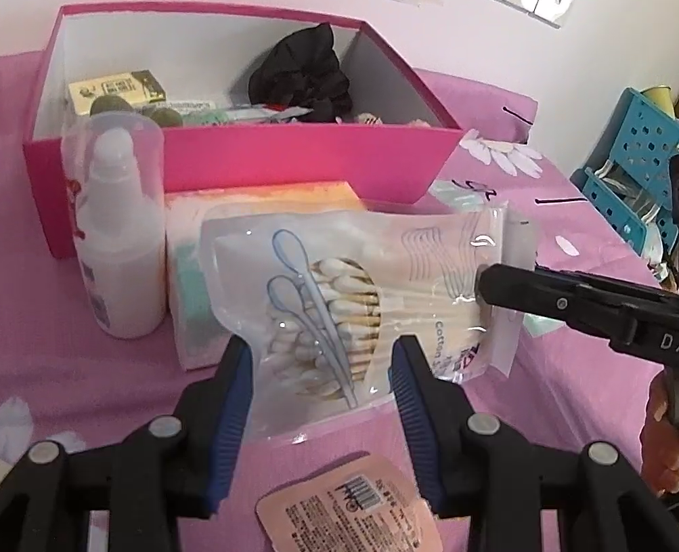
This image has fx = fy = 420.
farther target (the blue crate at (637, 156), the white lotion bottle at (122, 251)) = the blue crate
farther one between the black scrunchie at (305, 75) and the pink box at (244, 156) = the black scrunchie
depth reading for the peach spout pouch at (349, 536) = 16.3 centimeters
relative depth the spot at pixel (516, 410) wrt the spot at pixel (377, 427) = 3.5 centimeters
